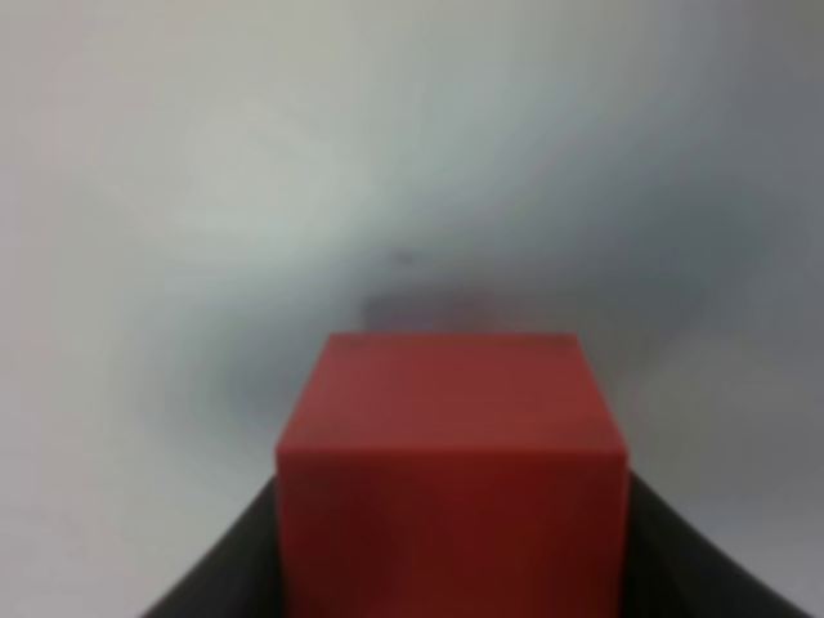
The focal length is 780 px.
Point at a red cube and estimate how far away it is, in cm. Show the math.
Position in the image: (451, 477)
Endpoints: (277, 475), (627, 475)
Apparent size = 627 - 277 = 350 px
True size ≈ 4.5 cm
Distance from the camera = focal length * true size / apparent size = 780 * 4.5 / 350 = 10.0 cm
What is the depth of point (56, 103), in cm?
12.4
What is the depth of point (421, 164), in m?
0.124
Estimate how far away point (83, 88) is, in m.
0.123
